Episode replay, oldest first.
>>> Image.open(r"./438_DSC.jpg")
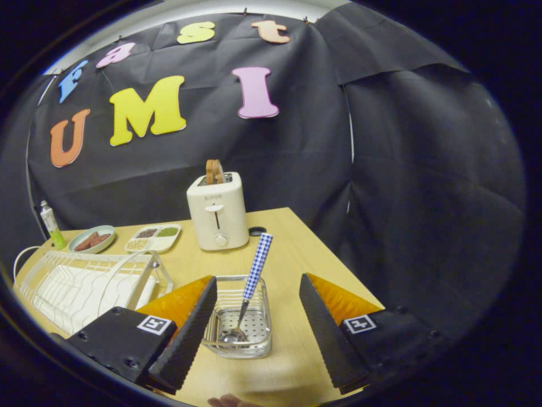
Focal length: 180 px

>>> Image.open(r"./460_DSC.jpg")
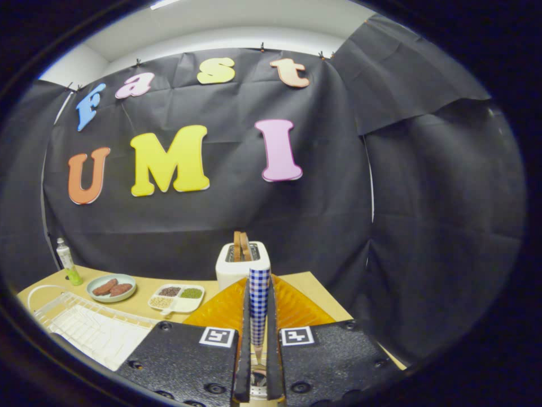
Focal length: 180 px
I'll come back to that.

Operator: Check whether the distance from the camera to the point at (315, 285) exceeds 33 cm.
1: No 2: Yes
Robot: 2: Yes
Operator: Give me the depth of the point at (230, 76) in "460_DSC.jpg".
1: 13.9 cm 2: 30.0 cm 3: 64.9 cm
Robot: 3: 64.9 cm
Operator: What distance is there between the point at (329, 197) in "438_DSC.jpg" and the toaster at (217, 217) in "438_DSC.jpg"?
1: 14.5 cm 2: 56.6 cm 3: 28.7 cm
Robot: 2: 56.6 cm
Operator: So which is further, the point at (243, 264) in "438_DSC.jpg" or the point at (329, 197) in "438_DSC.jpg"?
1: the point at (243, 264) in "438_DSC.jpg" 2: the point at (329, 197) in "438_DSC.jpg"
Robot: 2: the point at (329, 197) in "438_DSC.jpg"
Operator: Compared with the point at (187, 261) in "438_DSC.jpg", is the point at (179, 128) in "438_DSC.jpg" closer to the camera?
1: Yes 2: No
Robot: 2: No
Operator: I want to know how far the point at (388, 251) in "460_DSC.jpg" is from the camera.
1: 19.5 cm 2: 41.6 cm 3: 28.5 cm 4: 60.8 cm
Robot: 4: 60.8 cm
